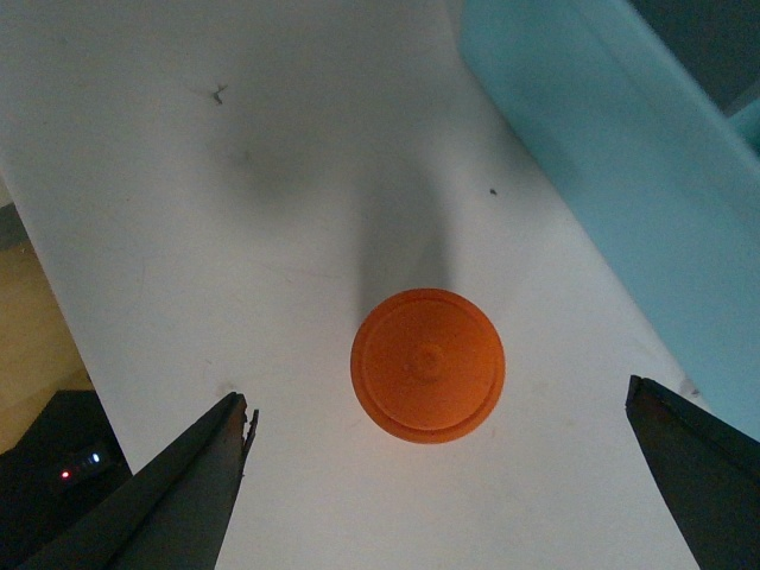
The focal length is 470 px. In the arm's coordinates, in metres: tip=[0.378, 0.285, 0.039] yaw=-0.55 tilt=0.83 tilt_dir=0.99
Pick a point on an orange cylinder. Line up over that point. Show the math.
Orange cylinder: pixel (428, 365)
Where the gripper would land: (403, 406)
Gap right in the image ~ 0.007 m
Gap up in the image ~ 0.012 m
Image right, in the arm's axes = (cos(yaw), sin(yaw)) = (cos(-0.55), sin(-0.55)) = (0.853, -0.523)
Image up, in the arm's axes = (-sin(yaw), cos(yaw)) = (0.523, 0.853)
Move = gap right * image right + gap up * image up = 0.007 * (0.853, -0.523) + 0.012 * (0.523, 0.853) = (0.012, 0.007) m
Target = tip + move = (0.378, 0.285) + (0.012, 0.007) = (0.390, 0.292) m
Length of the move = sqrt(0.012**2 + 0.007**2) = 0.014 m
Lined up before the move (within 0.02 m)? 0.014 < 0.02, so yes
